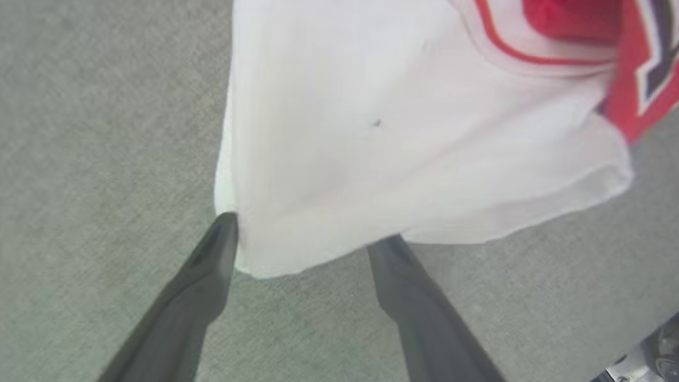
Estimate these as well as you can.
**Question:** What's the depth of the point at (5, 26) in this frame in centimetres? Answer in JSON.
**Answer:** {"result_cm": 12.2}

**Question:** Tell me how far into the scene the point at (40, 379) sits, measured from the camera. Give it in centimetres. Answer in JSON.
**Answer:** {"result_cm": 13.3}

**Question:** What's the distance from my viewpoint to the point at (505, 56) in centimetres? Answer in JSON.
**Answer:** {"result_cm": 12.4}

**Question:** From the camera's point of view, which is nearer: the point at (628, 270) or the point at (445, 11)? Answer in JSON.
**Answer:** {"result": "point at (445, 11)"}

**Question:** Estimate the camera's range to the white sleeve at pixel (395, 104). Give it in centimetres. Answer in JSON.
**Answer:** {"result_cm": 12.4}

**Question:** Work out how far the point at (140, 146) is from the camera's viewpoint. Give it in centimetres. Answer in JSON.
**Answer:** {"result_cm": 12.4}

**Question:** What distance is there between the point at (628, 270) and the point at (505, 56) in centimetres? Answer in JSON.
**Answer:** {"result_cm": 10.7}

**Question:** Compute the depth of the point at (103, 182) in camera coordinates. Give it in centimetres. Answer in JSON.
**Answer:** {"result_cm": 12.5}

